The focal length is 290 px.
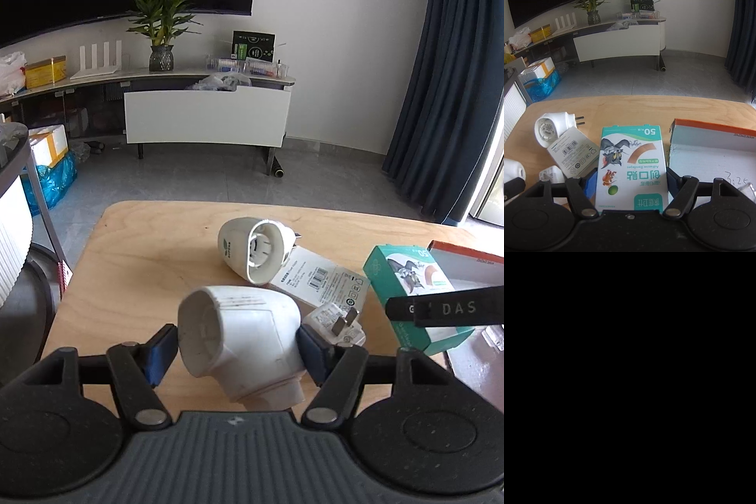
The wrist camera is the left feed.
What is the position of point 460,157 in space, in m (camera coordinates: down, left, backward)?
(-0.422, -0.914, -0.974)

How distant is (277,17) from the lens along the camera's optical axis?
42.38 inches

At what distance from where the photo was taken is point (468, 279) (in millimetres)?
301

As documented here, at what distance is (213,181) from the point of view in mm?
1221

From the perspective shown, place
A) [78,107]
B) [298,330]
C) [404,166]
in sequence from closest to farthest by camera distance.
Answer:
[298,330] → [78,107] → [404,166]

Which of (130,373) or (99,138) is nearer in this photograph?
(130,373)

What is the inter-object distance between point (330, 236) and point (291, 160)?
1.249m

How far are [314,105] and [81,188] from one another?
4.152ft

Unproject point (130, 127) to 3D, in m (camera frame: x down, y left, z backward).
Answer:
(-0.480, 0.458, -0.967)

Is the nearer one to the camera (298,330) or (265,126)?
(298,330)

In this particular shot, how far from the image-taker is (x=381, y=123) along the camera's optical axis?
1503 millimetres

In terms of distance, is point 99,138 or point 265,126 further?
point 99,138

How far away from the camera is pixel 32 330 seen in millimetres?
553

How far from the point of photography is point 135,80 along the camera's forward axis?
941mm

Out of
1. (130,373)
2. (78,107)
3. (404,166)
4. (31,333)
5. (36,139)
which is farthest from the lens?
(404,166)

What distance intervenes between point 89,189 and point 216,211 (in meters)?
0.999

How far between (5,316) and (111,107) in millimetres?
1091

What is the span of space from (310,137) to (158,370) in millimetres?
1687

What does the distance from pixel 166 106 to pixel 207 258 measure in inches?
34.92

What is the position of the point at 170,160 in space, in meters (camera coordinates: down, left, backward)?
(-0.450, 0.391, -1.324)

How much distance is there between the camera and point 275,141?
108.1 cm

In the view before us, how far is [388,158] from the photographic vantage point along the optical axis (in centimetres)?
150.5

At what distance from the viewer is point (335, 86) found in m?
1.355
